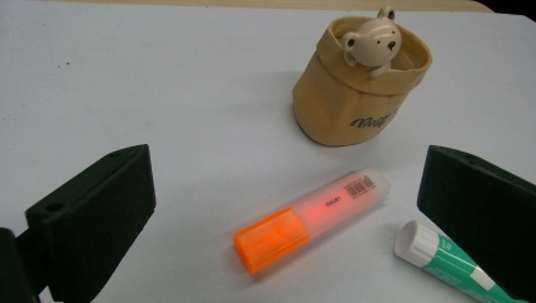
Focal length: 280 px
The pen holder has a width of 3.8 in.
